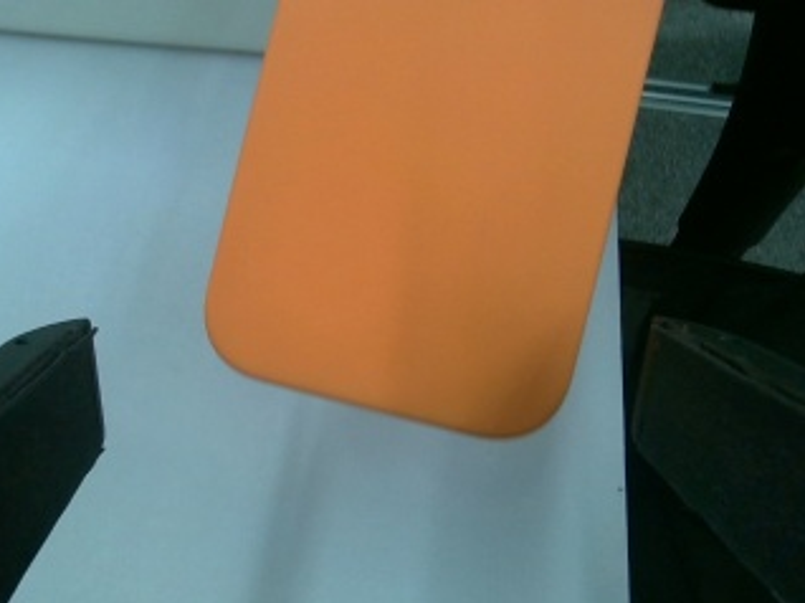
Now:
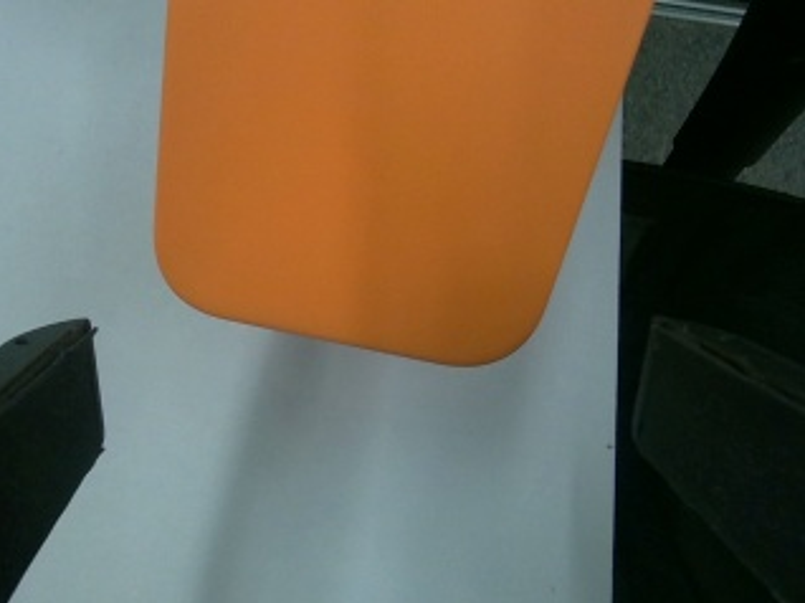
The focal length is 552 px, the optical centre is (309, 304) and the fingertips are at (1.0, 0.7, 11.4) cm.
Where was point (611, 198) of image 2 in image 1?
[610, 271]
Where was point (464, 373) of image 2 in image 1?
[492, 448]
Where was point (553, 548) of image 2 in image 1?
[571, 584]
